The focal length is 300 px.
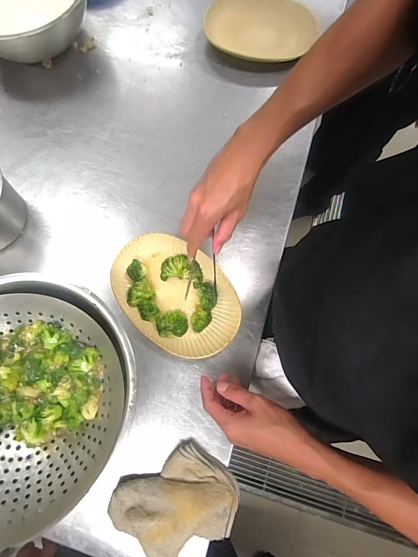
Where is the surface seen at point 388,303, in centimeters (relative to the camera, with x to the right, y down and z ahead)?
(13.1, 2.0, 23.9)

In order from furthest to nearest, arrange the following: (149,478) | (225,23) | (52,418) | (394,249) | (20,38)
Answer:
(225,23), (20,38), (149,478), (52,418), (394,249)

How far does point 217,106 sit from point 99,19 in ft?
1.114

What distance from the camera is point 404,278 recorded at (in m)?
0.229

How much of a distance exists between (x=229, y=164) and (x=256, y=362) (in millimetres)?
307

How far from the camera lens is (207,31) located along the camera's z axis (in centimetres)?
65.3

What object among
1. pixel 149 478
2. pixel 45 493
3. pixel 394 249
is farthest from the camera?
pixel 149 478

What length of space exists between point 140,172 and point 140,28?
13.90 inches

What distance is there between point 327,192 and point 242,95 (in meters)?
0.866

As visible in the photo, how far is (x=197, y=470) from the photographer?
44.4cm

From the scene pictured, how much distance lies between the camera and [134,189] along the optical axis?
1.898 ft

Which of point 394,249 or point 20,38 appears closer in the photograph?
point 394,249

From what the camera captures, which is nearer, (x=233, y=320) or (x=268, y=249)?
(x=233, y=320)

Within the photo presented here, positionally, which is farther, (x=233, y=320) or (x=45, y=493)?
(x=233, y=320)

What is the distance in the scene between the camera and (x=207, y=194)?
39.5 cm

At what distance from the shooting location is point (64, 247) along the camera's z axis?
1.794 feet

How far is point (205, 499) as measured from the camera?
0.417 m

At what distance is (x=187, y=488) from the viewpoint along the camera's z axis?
0.423 meters

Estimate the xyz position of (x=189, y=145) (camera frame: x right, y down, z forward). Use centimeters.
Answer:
(-4.4, -26.3, 62.4)

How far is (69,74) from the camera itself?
2.096ft

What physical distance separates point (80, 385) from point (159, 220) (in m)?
0.331

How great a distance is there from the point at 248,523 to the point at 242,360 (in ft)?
3.261

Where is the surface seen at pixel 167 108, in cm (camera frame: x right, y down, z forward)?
(-9.0, -34.7, 64.0)
